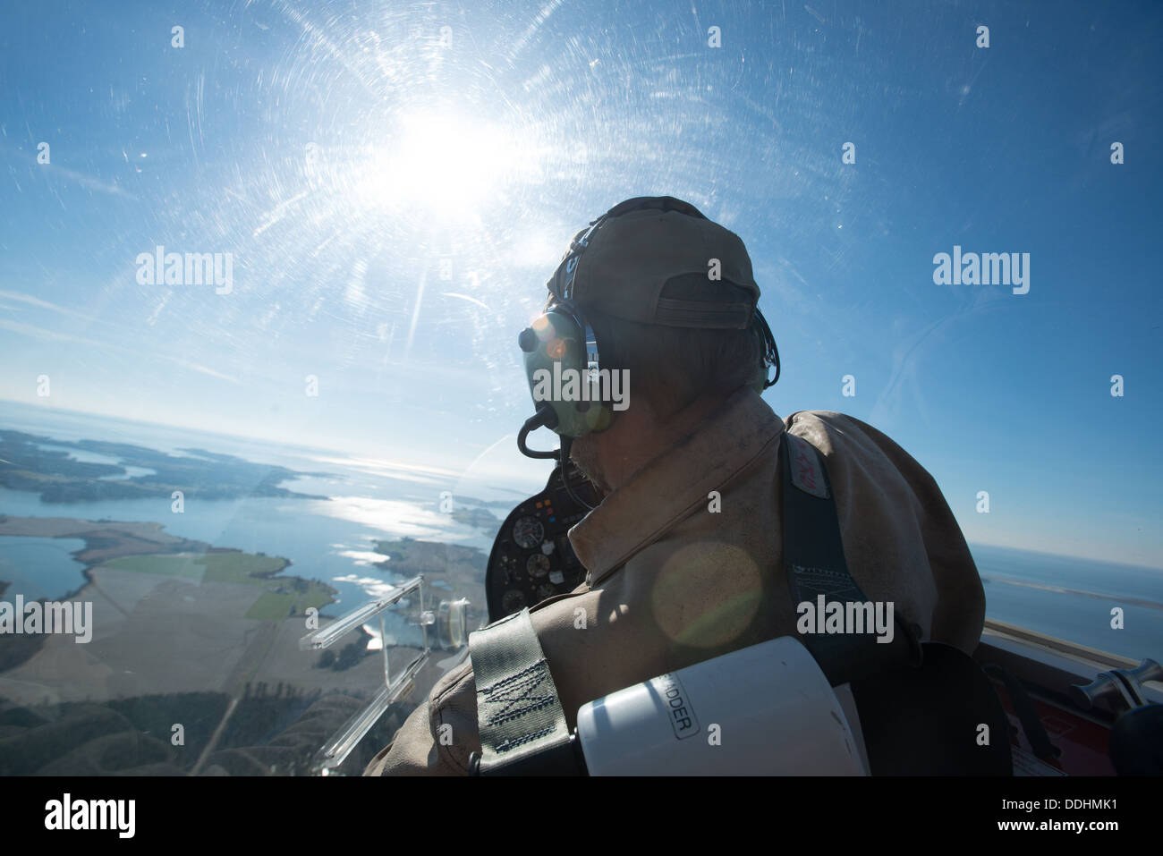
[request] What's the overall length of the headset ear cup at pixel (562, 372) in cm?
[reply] It's about 11.6 cm long.
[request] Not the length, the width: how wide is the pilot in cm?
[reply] It measures about 48.5 cm.
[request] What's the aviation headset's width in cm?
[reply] 21.3 cm, roughly.
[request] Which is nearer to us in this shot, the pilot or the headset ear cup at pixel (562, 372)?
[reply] The pilot.
